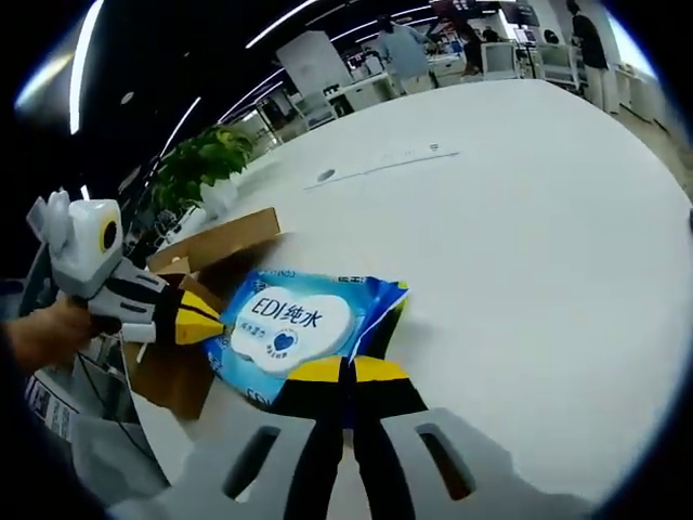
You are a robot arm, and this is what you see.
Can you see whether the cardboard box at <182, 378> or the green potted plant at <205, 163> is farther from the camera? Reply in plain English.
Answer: Of the cardboard box at <182, 378> and the green potted plant at <205, 163>, the more distant from the viewpoint is the green potted plant.
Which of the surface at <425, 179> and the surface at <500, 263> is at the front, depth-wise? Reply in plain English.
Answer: Comparing the surface at <425, 179> and the surface at <500, 263>, the smaller distance from the camera belongs to the surface at <500, 263>.
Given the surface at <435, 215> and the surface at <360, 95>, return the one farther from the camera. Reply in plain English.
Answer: Of the pair the surface at <435, 215> and the surface at <360, 95>, the one farther out is the surface at <360, 95>.
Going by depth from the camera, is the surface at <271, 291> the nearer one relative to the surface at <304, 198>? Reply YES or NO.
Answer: YES
